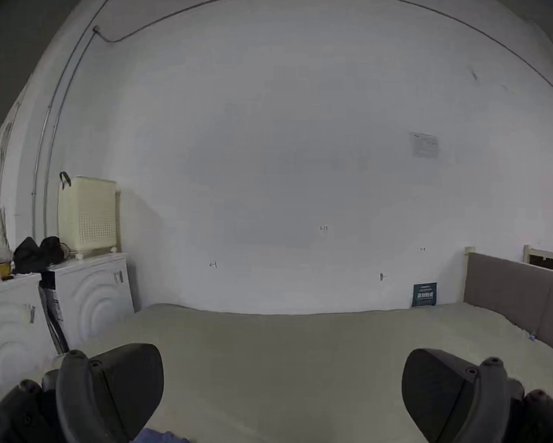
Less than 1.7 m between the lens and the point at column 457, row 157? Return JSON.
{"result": true}
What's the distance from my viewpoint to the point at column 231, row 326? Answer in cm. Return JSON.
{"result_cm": 91.1}
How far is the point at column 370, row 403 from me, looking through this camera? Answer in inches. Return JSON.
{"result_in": 14.9}
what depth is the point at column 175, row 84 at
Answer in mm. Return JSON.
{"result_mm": 1270}
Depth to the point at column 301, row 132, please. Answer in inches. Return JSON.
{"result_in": 45.4}
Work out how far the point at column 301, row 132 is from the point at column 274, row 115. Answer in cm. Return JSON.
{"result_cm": 19.9}
